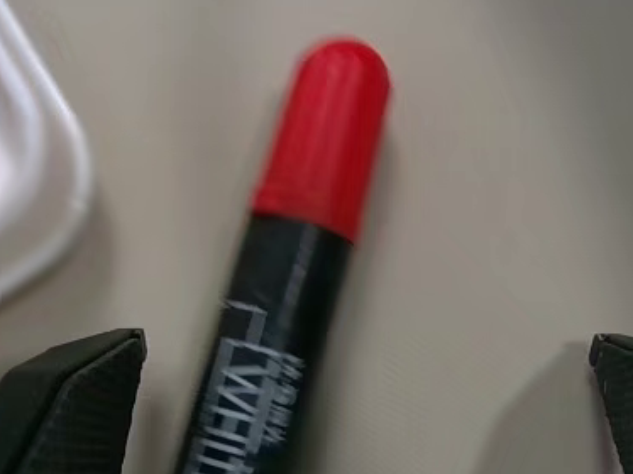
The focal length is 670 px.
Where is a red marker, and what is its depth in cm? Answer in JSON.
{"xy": [268, 390], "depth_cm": 9.2}
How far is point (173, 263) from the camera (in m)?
0.109
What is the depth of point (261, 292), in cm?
9.4
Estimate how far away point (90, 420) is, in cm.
7.8
